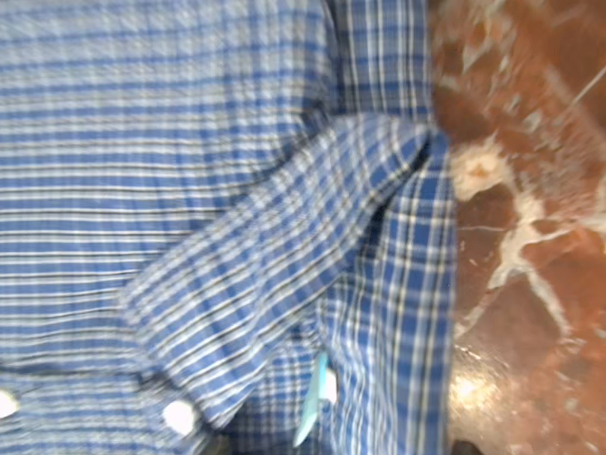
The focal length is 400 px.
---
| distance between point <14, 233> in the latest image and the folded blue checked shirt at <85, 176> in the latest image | 3.4 centimetres |
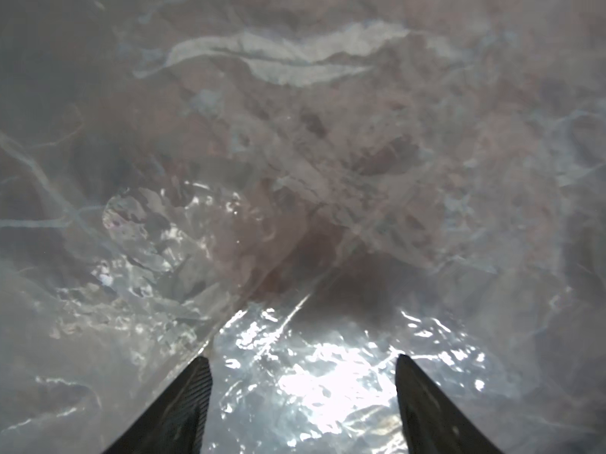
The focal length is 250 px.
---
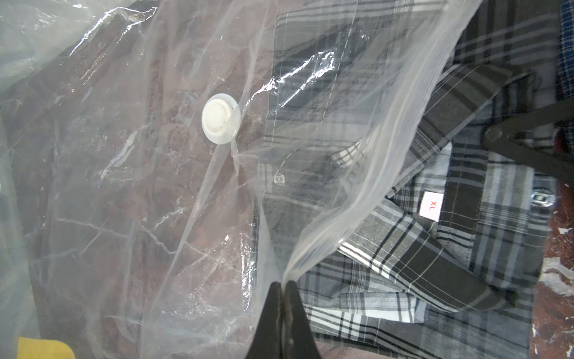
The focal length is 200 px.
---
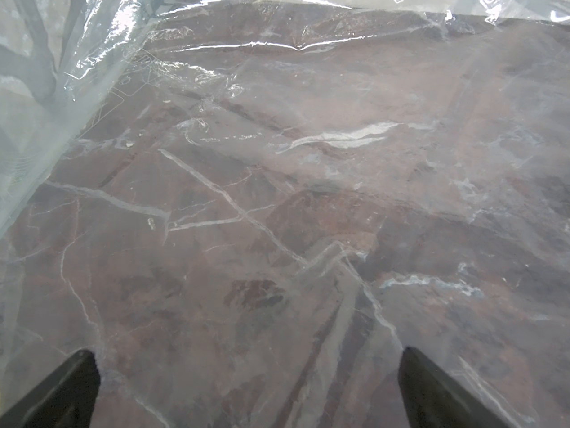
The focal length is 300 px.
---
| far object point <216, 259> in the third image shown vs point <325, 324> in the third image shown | point <216, 259> in the third image shown |
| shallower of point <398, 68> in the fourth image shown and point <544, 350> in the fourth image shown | point <544, 350> in the fourth image shown |
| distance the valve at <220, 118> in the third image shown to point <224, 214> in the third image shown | 10.8 centimetres |
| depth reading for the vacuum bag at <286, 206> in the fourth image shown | 20.6 centimetres |
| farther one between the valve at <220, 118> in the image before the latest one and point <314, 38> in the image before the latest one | the valve at <220, 118> in the image before the latest one |
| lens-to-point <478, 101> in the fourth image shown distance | 26.1 centimetres |
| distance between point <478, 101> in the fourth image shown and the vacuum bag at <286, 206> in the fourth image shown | 18.4 centimetres |
